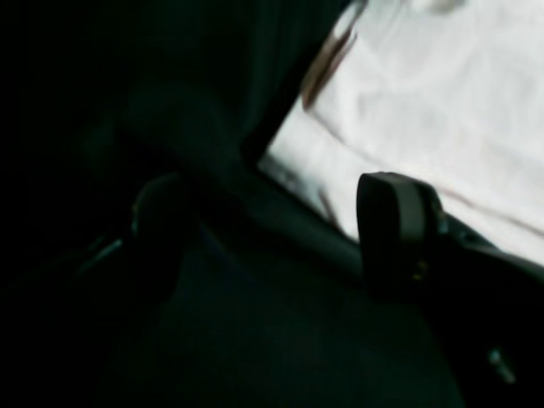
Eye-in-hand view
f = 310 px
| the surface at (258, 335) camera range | 16.2 cm |
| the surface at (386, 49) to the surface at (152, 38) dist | 15.3 cm |
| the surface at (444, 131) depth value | 21.9 cm |
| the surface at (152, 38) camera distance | 16.9 cm |
